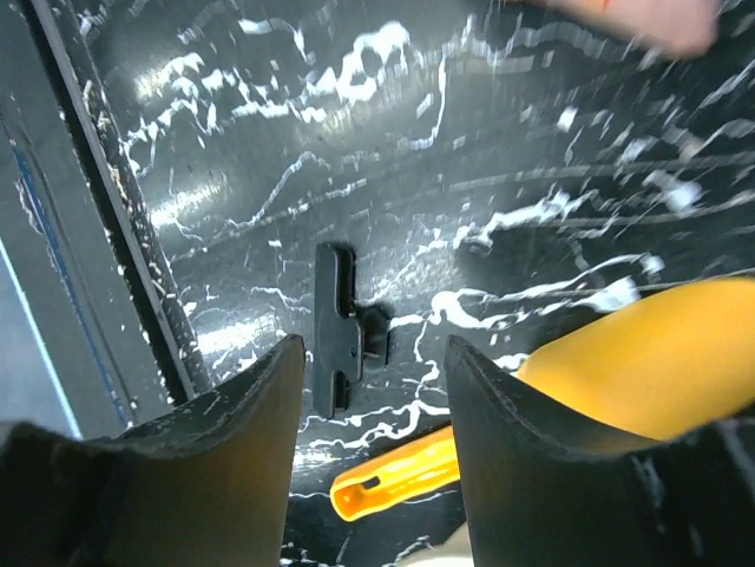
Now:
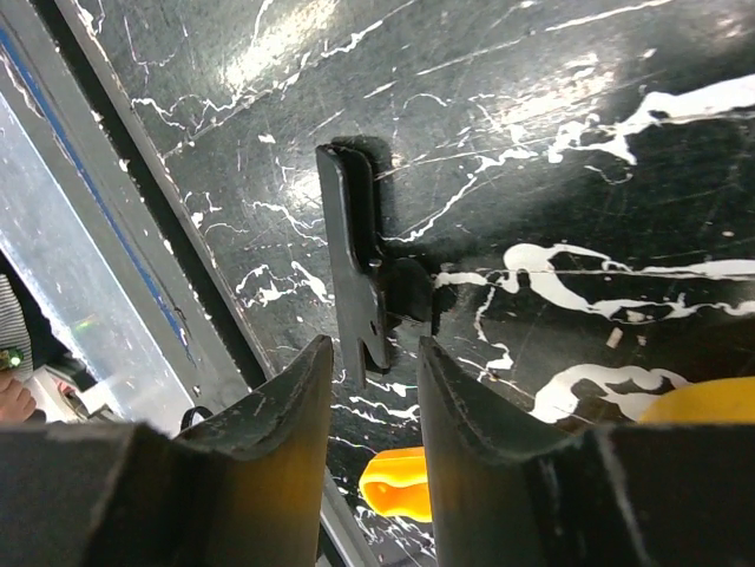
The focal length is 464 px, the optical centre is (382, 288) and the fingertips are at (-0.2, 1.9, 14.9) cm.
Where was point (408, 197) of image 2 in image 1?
[374, 273]
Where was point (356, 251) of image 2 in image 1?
[340, 306]
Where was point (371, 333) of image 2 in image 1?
[350, 358]
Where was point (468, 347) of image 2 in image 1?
[410, 369]
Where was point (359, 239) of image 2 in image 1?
[342, 299]
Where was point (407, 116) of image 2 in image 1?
[377, 226]
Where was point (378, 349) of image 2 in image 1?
[356, 370]
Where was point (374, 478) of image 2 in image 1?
[346, 485]
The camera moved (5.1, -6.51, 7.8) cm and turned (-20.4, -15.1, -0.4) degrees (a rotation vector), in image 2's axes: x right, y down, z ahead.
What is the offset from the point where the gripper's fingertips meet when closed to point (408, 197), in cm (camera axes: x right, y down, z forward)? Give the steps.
Match in image 1: (374, 273)
Lens distortion: small
Corrected for the turn = (374, 273) rotated by (20.4, 15.1, 0.4) degrees = (505, 94)
Disparity in y = 94 - 197 = -103 px
Pixels from centre = 94 - 288 = -194 px
Depth = (focal length × move down - pixels from centre × move ahead) / disparity = (464 × (-6.51) - (-194) × 7.8) / (-103) = (-3020.64 - (-1513.2)) / (-103) = -1507.44 / (-103) = 14.6 cm
Right of the camera = (x - centre x) × depth / focal length = (408 - 382) × 14.6 / 464 = 0.8 cm
Down from the camera = (y - centre y) × depth / focal length = (197 - 288) × 14.6 / 464 = -2.9 cm
From the fingertips = (right, down, depth) - fingertips = (0.8, -2.9, 14.6) - (-0.2, 1.9, 14.9) = (1.0, -4.8, -0.3) cm
Between the fingers? no
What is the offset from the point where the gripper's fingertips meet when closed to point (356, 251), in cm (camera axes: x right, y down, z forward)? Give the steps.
Match in image 1: (340, 306)
Lens distortion: small
Corrected for the turn = (340, 306) rotated by (20.4, 15.1, 0.4) degrees = (466, 134)
Disparity in y = 134 - 251 = -117 px
Pixels from centre = 134 - 288 = -154 px
Depth = (focal length × move down - pixels from centre × move ahead) / disparity = (464 × (-6.51) - (-154) × 7.8) / (-117) = (-3020.64 - (-1201.2)) / (-117) = -1819.44 / (-117) = 15.6 cm
Right of the camera = (x - centre x) × depth / focal length = (356 - 382) × 15.6 / 464 = -0.9 cm
Down from the camera = (y - centre y) × depth / focal length = (251 - 288) × 15.6 / 464 = -1.2 cm
From the fingertips = (right, down, depth) - fingertips = (-0.9, -1.2, 15.6) - (-0.2, 1.9, 14.9) = (-0.7, -3.1, 0.7) cm
Between the fingers? no
